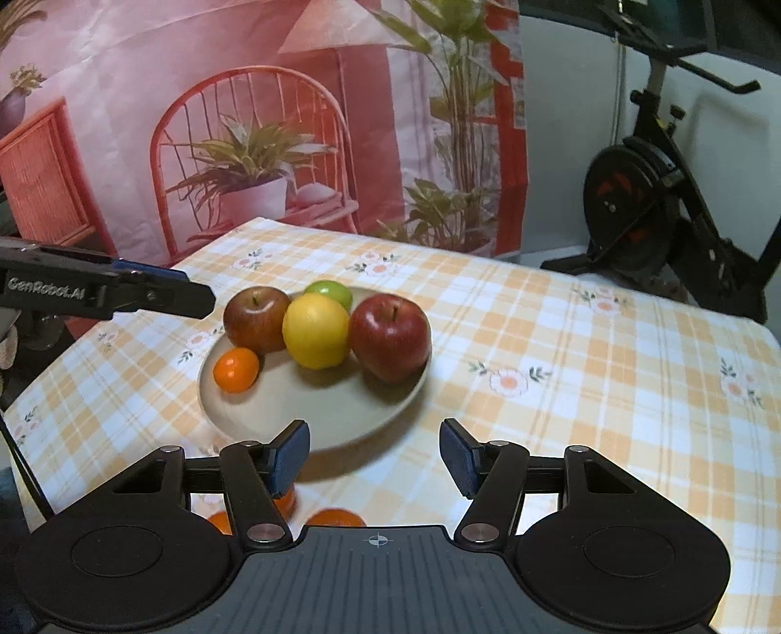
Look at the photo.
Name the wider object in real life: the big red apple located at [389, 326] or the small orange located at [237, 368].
The big red apple
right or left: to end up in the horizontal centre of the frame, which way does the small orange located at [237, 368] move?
Right
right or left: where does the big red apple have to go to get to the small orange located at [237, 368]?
Left
